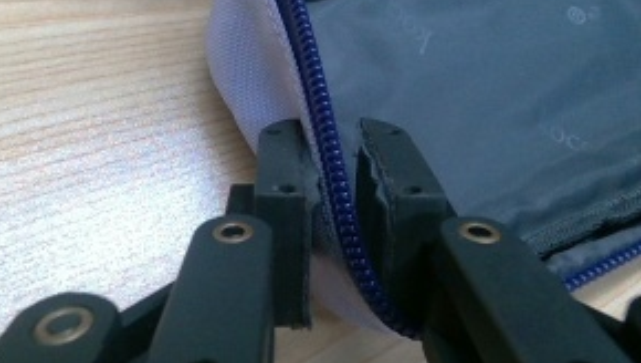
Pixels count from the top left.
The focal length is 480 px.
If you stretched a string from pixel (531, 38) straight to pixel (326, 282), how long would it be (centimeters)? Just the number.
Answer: 12.2
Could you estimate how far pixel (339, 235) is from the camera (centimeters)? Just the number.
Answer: 8.2
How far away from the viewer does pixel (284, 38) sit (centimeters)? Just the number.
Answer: 8.6
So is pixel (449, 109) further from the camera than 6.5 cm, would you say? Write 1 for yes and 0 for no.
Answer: 1
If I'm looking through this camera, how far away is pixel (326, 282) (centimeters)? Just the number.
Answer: 9.1
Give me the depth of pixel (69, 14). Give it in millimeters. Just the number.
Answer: 126
